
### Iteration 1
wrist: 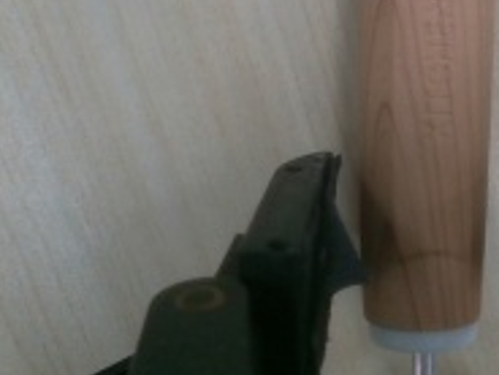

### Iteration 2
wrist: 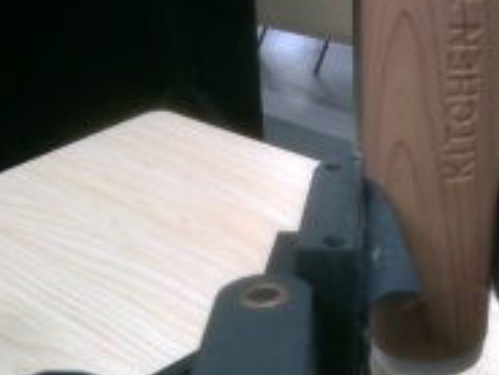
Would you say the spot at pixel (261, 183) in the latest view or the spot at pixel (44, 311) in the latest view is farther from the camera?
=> spot at pixel (261, 183) in the latest view
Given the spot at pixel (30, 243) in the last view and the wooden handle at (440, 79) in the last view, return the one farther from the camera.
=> spot at pixel (30, 243) in the last view
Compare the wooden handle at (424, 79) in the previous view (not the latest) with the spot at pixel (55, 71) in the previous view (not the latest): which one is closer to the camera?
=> wooden handle at (424, 79) in the previous view (not the latest)
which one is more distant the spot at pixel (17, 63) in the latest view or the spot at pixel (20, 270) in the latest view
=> spot at pixel (17, 63) in the latest view
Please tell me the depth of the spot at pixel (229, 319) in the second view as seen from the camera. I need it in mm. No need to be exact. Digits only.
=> 68
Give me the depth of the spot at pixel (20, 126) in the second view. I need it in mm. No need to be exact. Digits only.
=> 1383
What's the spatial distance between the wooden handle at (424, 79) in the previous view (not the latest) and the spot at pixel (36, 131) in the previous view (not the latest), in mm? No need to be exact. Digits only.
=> 76
